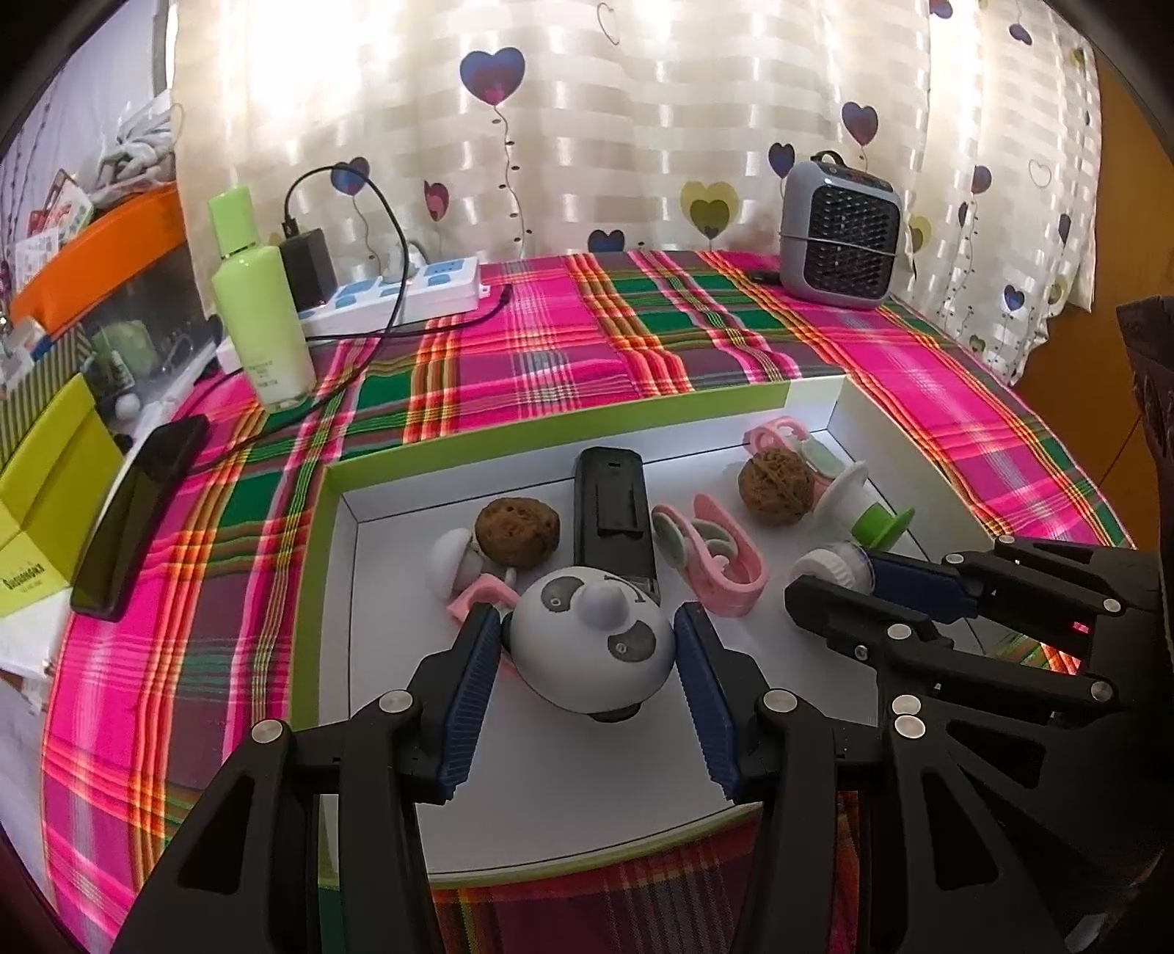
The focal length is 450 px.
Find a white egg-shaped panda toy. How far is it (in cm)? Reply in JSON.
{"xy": [588, 641], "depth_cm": 10.9}
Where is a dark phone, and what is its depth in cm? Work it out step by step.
Location: (613, 525)
Edge pixels: (574, 531), (649, 522)
Span in the image = √((649 - 574)² + (531 - 522)²) = 76 px
True span ≈ 2.6 cm
Distance from the camera = focal length × true span / span in the image = 450 × 2.6 / 76 = 15.4 cm
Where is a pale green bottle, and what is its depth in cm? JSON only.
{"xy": [250, 286], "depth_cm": 19.0}
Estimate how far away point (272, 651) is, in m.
0.14
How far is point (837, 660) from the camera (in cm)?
13.5
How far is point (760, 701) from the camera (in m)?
0.07
